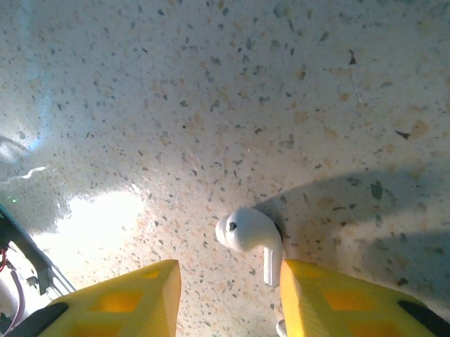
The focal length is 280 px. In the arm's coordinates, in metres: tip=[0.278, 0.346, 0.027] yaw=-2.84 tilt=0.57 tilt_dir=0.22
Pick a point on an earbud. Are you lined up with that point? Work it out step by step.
Earbud: at (246, 229)
Spot straight below the gripper: (253, 245)
Offset right in the image ≈ 0.002 m
Offset up in the image ≈ 0.014 m
Image right, in the arm's axes = (cos(yaw), sin(yaw)) = (cos(-2.84), sin(-2.84)) = (-0.955, -0.297)
Image up, in the arm's axes = (-sin(yaw), cos(yaw)) = (0.297, -0.955)
Move = offset right · image right + offset up · image up = 0.002 · (-0.955, -0.297) + 0.014 · (0.297, -0.955) = (0.002, -0.014) m
Target = tip + move = (0.278, 0.346) + (0.002, -0.014) = (0.280, 0.332) m
Distance to move = √(0.002² + (-0.014)²) = 0.014 m
Lined up (within 0.02 m)? 0.014 < 0.02, so yes
